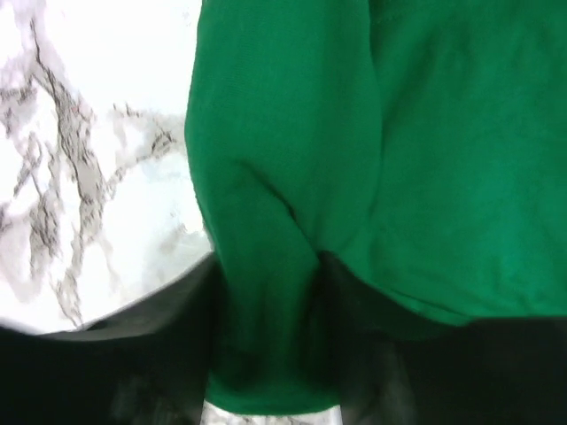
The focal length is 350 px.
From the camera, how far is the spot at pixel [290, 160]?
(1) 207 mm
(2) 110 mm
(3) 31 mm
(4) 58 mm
2
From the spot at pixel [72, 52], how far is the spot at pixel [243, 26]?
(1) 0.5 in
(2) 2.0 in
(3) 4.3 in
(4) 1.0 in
3
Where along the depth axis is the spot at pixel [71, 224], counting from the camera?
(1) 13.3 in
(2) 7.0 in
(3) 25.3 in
2
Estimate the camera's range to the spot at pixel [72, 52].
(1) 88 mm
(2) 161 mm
2
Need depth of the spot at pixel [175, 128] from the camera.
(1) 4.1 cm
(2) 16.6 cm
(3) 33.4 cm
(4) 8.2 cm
2
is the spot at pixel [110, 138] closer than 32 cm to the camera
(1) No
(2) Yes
2
